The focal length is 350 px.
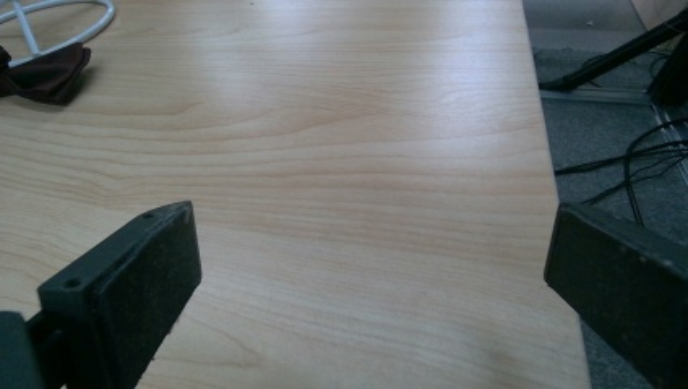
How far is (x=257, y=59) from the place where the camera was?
0.251 meters

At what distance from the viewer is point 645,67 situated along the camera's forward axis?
53.80 inches

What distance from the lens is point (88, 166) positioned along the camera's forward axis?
7.69 inches

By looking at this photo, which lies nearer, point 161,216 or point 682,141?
point 161,216

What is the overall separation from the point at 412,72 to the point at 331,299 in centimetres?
15.6

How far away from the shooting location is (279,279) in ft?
0.467

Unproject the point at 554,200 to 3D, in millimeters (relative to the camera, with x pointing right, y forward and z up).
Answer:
(93, 154, -3)

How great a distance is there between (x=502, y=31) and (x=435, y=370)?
0.751ft

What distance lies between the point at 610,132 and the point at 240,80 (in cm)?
135.5

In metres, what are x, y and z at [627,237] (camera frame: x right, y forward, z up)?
(0.057, 0.071, -0.009)

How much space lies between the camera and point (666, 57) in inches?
53.54

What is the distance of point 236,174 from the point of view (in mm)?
181

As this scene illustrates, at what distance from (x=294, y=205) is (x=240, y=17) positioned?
0.702ft

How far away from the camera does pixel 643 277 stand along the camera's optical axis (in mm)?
66

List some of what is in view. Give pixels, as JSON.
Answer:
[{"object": "bow tie", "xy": [44, 73]}]

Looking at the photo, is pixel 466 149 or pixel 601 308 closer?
pixel 601 308

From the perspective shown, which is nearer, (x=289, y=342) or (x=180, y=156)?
(x=289, y=342)

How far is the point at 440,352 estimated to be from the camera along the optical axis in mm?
119
